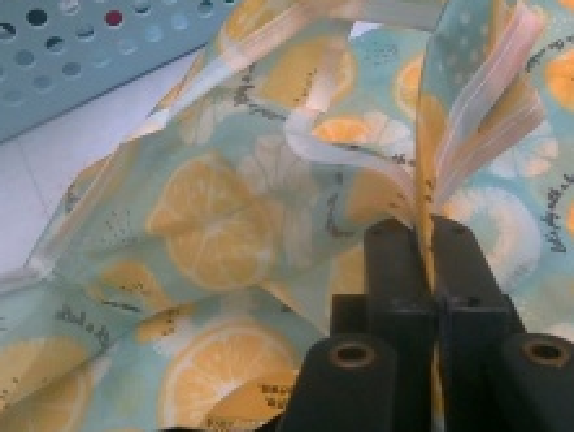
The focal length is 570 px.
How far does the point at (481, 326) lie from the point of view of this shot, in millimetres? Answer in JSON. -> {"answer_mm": 76}
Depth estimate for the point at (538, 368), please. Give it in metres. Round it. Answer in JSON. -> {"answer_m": 0.07}
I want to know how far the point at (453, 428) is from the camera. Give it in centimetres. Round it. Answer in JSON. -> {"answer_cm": 8}
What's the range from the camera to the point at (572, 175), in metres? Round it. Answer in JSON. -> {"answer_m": 0.23}
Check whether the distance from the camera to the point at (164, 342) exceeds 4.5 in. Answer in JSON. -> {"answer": true}
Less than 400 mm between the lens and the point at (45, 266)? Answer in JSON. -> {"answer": true}
